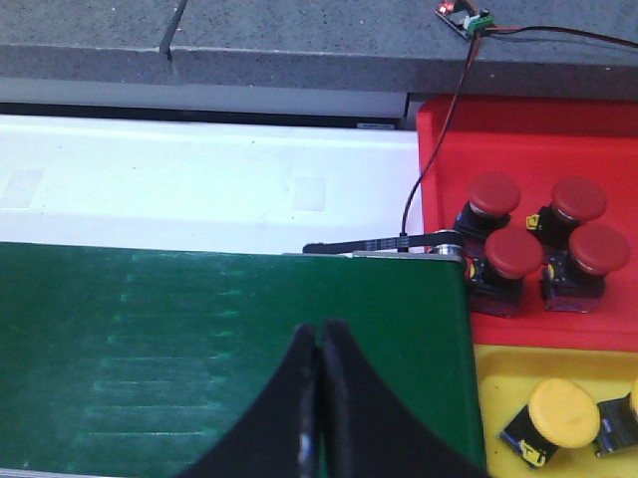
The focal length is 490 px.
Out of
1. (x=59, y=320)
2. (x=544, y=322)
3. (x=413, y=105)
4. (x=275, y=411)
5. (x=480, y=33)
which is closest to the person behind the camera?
(x=275, y=411)

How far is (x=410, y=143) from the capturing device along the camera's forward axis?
49.3 cm

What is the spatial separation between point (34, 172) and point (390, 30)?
36.5 cm

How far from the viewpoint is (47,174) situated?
482mm

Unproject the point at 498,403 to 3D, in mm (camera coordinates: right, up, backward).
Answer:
(129, -124, -349)

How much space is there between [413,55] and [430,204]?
0.129 meters

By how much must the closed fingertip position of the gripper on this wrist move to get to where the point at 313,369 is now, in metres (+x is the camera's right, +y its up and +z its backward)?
(-0.003, 0.006, 0.027)

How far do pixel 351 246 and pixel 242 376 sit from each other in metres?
0.123

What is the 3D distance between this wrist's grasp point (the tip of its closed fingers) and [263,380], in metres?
0.193

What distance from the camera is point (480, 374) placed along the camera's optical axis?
13.94 inches

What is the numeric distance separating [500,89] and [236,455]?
441 mm

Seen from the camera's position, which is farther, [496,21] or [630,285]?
[496,21]

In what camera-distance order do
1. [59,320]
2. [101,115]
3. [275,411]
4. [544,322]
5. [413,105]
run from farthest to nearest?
[101,115] → [413,105] → [544,322] → [59,320] → [275,411]

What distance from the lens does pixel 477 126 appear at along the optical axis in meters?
0.489

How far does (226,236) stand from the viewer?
0.437 metres

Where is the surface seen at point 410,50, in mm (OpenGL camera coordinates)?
(81, 153, -425)

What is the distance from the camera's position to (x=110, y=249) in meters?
0.346

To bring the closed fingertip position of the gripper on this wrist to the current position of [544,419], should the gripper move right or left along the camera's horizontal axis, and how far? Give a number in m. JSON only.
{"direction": "right", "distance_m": 0.123}

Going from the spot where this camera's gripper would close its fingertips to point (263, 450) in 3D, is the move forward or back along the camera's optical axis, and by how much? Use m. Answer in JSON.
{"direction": "back", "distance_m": 0.051}

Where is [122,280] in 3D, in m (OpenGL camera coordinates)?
(-0.131, -0.036, -0.334)

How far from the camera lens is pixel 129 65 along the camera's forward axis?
0.447 m

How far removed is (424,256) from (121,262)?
20.9 centimetres

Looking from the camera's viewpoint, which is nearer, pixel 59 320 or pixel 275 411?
pixel 275 411

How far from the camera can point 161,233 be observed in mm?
440

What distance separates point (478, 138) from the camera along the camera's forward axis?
0.490 metres

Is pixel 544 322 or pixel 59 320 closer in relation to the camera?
pixel 59 320

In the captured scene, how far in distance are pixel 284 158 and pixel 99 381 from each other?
0.267 m
